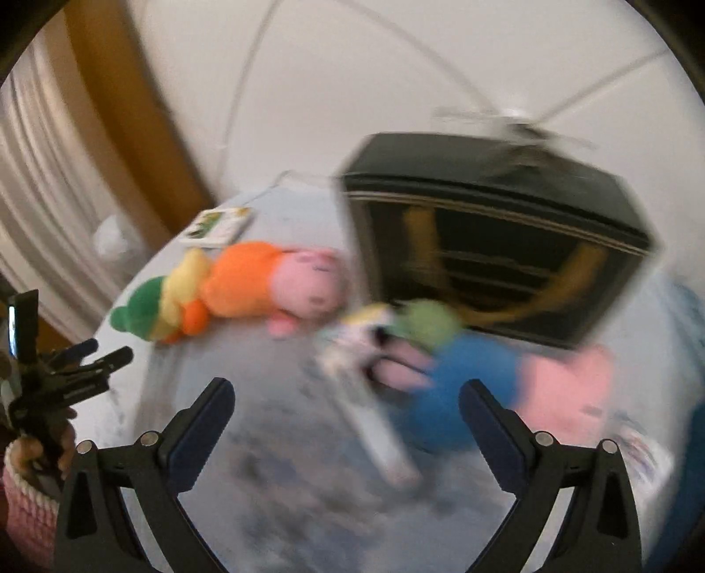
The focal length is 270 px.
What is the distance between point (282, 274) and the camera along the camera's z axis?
0.968 ft

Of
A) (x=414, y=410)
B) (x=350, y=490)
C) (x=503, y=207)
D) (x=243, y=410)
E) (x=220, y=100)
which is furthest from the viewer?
(x=220, y=100)

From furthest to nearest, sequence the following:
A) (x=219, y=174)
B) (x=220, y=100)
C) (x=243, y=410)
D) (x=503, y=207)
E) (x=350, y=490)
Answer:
(x=219, y=174) > (x=220, y=100) > (x=243, y=410) > (x=350, y=490) > (x=503, y=207)

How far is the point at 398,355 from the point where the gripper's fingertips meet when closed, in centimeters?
9.9

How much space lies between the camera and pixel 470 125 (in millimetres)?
291

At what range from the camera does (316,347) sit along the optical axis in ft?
1.034

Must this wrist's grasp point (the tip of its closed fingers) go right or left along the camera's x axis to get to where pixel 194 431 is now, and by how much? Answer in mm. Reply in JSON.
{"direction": "left", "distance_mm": 52}

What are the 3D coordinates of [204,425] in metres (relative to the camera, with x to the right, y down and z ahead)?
(-0.050, 0.044, 0.080)

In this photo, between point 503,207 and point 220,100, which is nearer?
point 503,207

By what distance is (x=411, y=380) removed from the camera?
7.80 inches

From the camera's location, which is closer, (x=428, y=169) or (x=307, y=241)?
(x=428, y=169)

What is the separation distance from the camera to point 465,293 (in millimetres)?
242

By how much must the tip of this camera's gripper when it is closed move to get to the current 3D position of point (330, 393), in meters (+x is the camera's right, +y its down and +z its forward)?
(-0.018, 0.062, 0.148)

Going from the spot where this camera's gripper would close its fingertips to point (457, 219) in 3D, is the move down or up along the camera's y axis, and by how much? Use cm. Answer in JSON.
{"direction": "up", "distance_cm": 9.6}

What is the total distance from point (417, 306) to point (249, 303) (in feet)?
0.617

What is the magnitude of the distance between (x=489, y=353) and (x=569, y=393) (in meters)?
0.077

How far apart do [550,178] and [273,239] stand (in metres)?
0.420

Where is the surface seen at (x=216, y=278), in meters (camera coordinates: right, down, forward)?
(-0.163, -0.027, 0.312)

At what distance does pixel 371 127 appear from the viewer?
36.8 cm

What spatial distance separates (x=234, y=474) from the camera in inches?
9.29

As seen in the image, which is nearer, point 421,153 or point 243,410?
point 421,153

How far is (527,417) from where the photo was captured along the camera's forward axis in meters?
0.149

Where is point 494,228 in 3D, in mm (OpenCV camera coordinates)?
(107, -52, 172)

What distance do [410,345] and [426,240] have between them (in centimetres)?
8.9

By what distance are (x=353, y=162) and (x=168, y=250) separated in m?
0.555

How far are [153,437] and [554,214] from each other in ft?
0.782

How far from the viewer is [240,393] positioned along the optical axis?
29.6 cm
